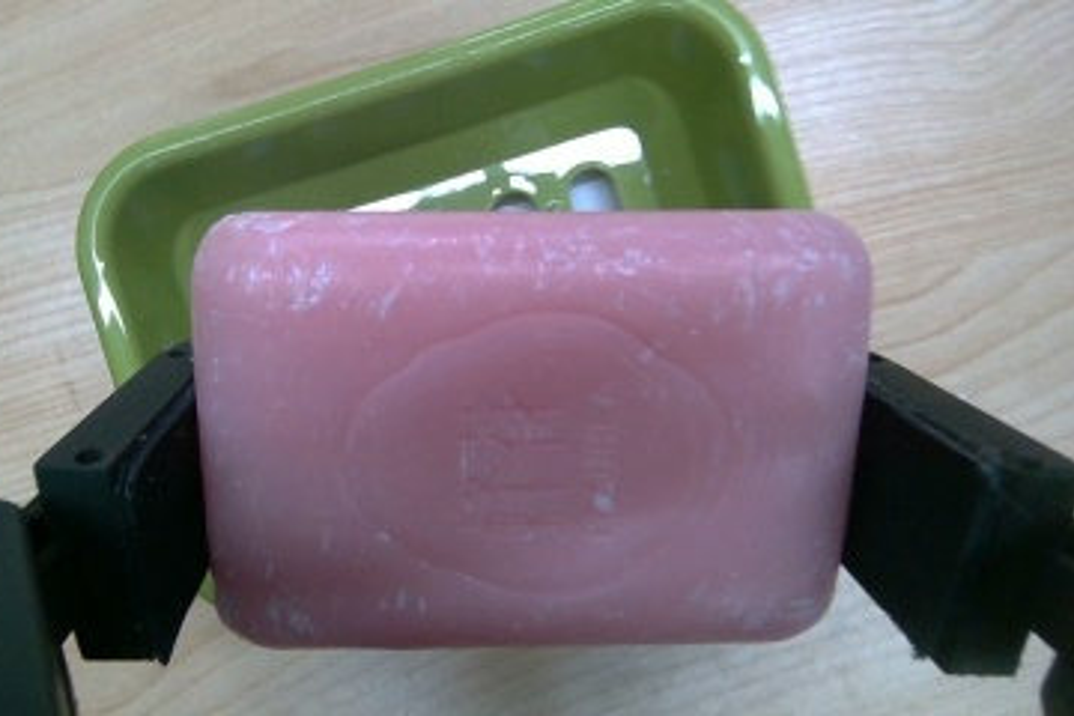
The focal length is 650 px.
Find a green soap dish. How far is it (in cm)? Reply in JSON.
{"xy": [264, 180], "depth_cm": 13.1}
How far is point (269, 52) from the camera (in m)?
0.152
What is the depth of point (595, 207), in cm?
13.9
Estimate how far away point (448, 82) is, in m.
0.115
